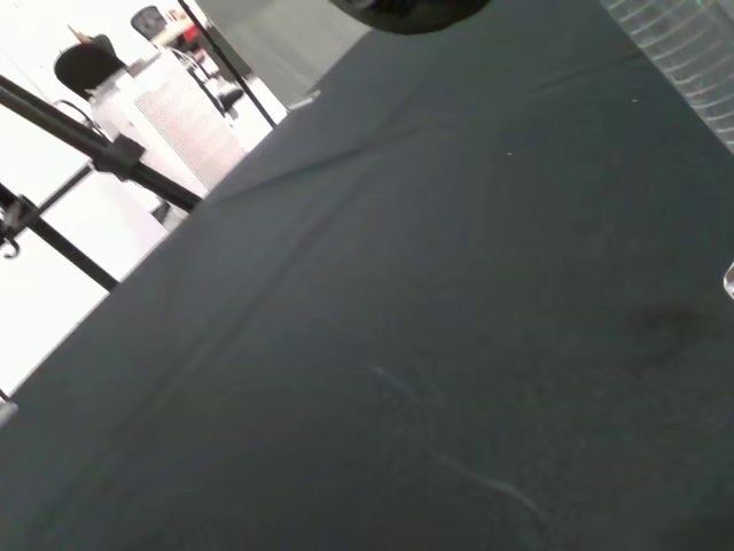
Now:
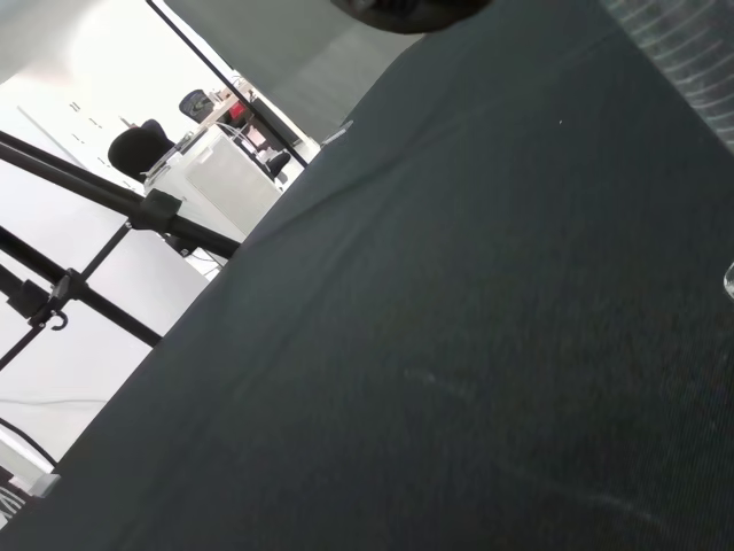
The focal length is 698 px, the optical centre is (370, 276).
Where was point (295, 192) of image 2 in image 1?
[259, 156]
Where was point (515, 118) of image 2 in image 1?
[473, 136]
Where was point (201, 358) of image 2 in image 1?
[161, 312]
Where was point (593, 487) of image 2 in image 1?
[496, 477]
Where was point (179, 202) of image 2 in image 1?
[142, 149]
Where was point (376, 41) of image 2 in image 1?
out of view
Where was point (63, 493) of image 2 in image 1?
[20, 422]
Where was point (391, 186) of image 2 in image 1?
[355, 175]
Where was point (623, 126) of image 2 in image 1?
[561, 172]
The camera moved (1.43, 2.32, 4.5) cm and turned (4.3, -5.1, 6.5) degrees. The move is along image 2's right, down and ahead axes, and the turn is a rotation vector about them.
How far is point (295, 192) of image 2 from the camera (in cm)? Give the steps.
Same point in image 1: (259, 156)
Lens distortion: small
Without the rotation = (259, 156) rotated by (-4.3, 5.1, -6.5) degrees = (313, 220)
Parallax in y = 220 - 192 = 28 px
Pixels from centre = 220 - 276 = -56 px
Depth = (focal length · move down - pixels from centre · move ahead) / parallax = (698 · 2.32 - (-56) · 4.5) / 28 = (1619.36 - (-252)) / 28 = 1871.36 / 28 = 66.8 cm
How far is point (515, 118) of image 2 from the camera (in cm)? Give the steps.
Same point in image 1: (473, 136)
Lens distortion: small
Without the rotation = (473, 136) rotated by (-4.3, 5.1, -6.5) degrees = (522, 174)
Parallax in y = 174 - 118 = 56 px
Pixels from centre = 174 - 276 = -102 px
Depth = (focal length · move down - pixels from centre · move ahead) / parallax = (698 · 2.32 - (-102) · 4.5) / 56 = (1619.36 - (-459)) / 56 = 2078.36 / 56 = 37.1 cm
